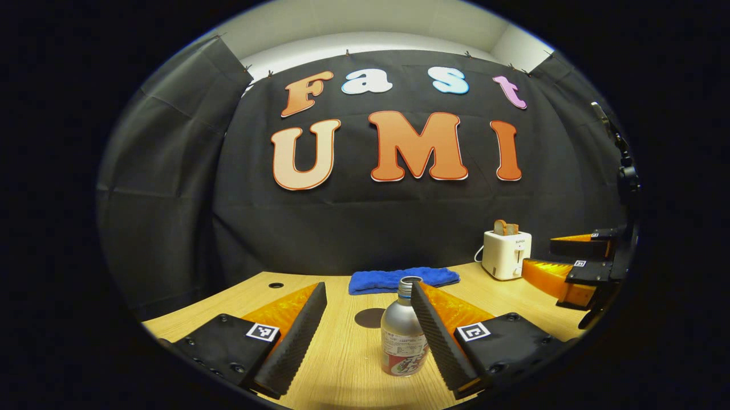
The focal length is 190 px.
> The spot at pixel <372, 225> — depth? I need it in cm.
~57.0 cm
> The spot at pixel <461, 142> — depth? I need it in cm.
~58.4 cm
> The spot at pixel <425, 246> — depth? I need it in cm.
~57.3 cm
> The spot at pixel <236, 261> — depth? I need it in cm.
~59.9 cm
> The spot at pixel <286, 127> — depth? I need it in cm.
~62.5 cm
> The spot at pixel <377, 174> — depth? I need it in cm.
~56.6 cm
